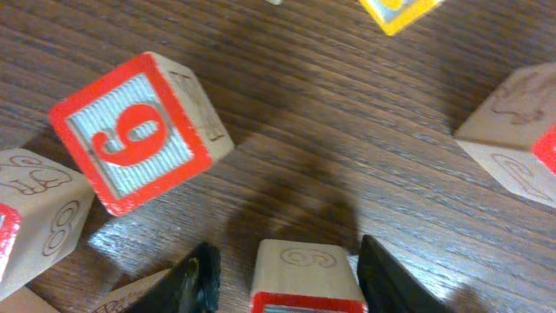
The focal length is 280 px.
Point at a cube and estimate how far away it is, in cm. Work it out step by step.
Position in the image: (140, 129)
Opposite edges: (108, 73), (174, 186)
Size in pixels = sqrt((174 - 108)^2 + (186 - 73)^2) = 131 px
Real size ≈ 3.0 cm
Depth = focal length * real size / size in pixels = 280 * 3.0 / 131 = 6.4 cm
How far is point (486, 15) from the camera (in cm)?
8.7
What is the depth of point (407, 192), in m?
0.097
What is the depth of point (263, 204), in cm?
9.9
